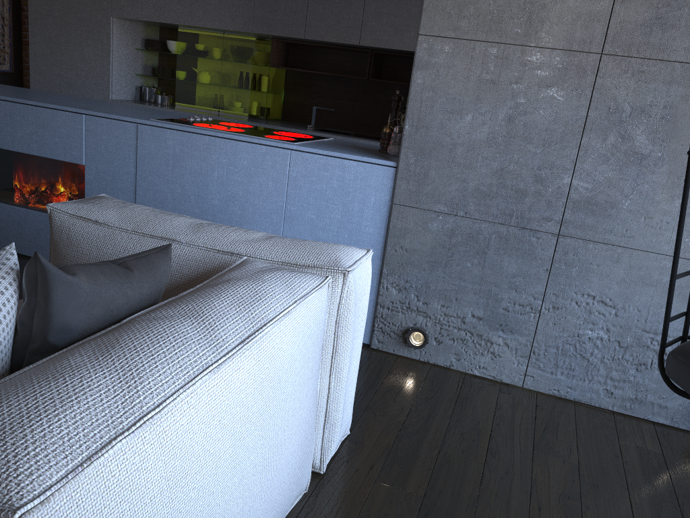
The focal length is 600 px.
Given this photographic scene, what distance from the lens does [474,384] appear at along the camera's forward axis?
2.50 metres

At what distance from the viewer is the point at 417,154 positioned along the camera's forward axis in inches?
95.6

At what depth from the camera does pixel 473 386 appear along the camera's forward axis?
248cm

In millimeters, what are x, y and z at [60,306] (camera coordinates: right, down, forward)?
(-508, 78, 1069)

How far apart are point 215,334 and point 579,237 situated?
165 cm

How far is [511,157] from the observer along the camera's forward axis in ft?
7.58

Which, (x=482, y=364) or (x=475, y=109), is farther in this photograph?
(x=482, y=364)

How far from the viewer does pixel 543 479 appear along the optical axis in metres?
1.92

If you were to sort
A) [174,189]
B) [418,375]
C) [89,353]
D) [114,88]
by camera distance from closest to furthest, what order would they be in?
[89,353] < [418,375] < [174,189] < [114,88]

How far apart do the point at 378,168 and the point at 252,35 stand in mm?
3379

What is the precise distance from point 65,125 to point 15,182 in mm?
499

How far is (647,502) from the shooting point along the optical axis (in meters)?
1.87

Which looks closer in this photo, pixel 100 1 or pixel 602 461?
pixel 602 461

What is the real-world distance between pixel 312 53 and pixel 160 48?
1.50m

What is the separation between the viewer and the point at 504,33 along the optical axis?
222 centimetres

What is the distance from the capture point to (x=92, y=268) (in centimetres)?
116

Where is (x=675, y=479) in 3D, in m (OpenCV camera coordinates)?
(1.11, 0.73, 2.01)

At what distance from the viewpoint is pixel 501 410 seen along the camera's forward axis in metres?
2.32

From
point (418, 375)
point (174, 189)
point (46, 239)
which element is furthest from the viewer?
point (46, 239)

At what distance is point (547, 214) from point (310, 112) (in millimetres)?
3757

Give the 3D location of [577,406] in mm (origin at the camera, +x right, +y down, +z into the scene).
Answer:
(946, 582, 2428)

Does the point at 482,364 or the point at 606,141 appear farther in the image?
the point at 482,364

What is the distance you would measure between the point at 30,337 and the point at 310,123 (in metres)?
4.85
